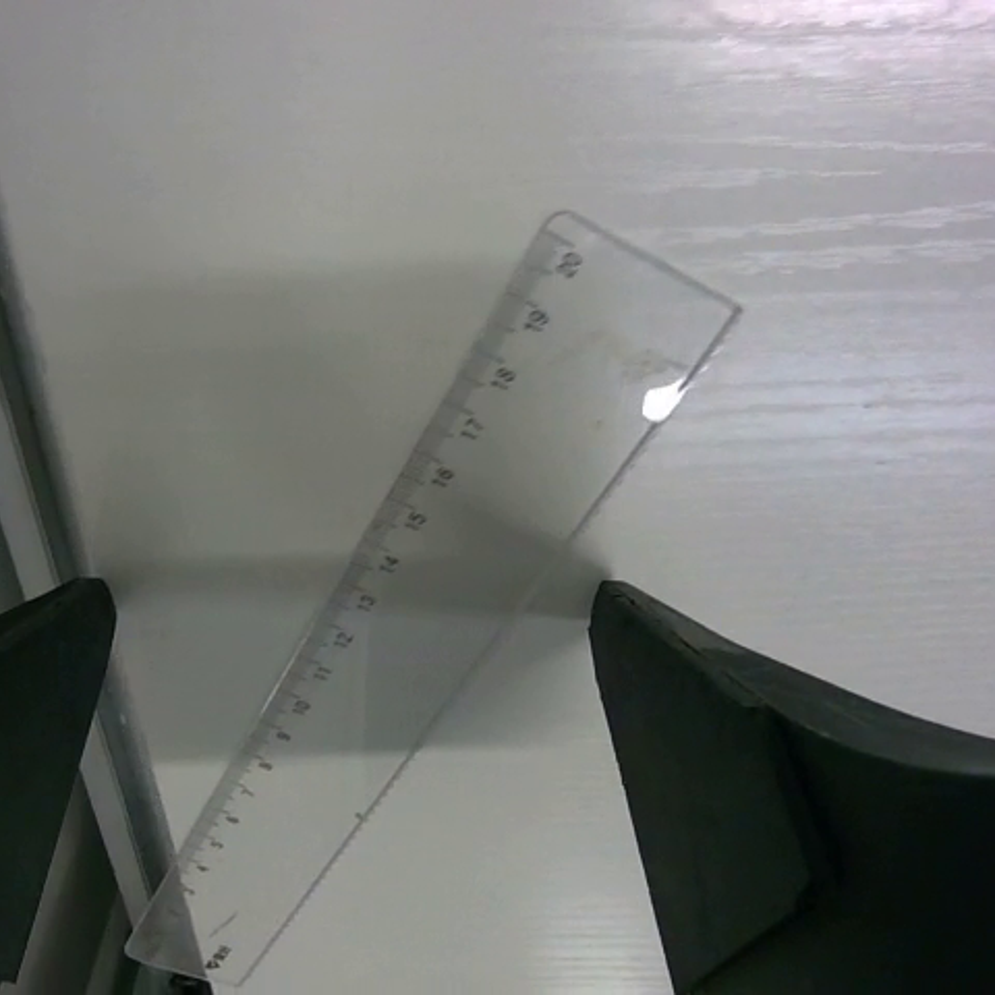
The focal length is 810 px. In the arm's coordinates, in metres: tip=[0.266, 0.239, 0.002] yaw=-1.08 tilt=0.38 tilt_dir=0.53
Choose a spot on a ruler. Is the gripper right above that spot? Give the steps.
Ruler: pixel (587, 353)
Spot straight below the gripper: (348, 585)
Gap right in the picture: about 0.040 m
Gap up in the picture: about 0.045 m
Picture right, in the arm's axes = (cos(yaw), sin(yaw)) = (cos(-1.08), sin(-1.08)) = (0.471, -0.882)
Picture up, in the arm's axes = (-sin(yaw), cos(yaw)) = (0.882, 0.471)
Move = gap right * picture right + gap up * picture up = 0.040 * (0.471, -0.882) + 0.045 * (0.882, 0.471) = (0.059, -0.014) m
Goal = tip + move = (0.266, 0.239) + (0.059, -0.014) = (0.325, 0.225) m
Distance to move = sqrt(0.059^2 + (-0.014)^2) = 0.061 m
Lined up (within 0.02 m)? 0.061 >= 0.02, so no
